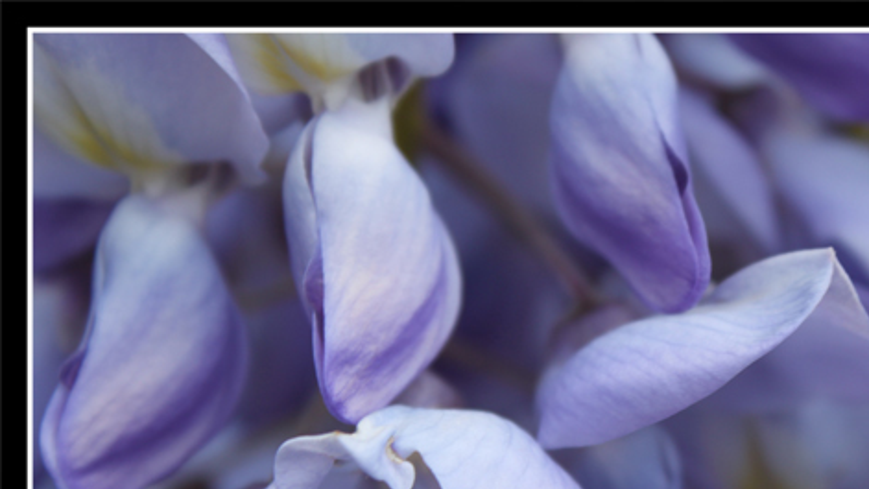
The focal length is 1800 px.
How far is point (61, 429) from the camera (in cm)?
10.4
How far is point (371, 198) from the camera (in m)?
0.104
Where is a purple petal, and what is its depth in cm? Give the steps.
Location: (722, 353)
Endpoints: (541, 405), (862, 312)
Apparent span = sqrt((862 - 541)^2 + (405 - 312)^2) = 334 px
Actual span ≈ 1.9 cm
Depth = focal length * actual span / apparent span = 1800 * 1.9 / 334 = 10.2 cm
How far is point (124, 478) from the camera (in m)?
0.106
